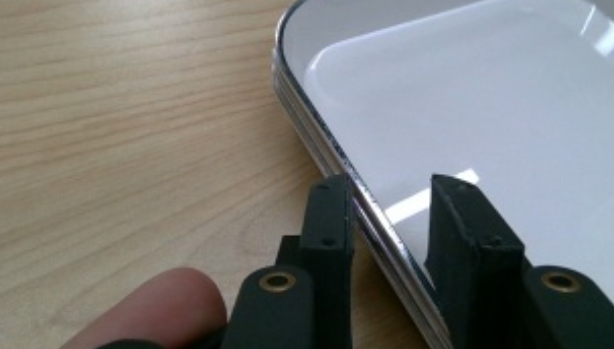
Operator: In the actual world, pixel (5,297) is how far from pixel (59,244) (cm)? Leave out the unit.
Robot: 1.6
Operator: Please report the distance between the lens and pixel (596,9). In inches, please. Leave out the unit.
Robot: 7.1
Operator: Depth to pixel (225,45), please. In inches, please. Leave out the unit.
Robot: 6.6
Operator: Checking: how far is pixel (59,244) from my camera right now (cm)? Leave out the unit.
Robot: 12.1
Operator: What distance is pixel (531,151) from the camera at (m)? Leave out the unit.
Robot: 0.147
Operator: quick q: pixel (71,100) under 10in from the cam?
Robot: Yes
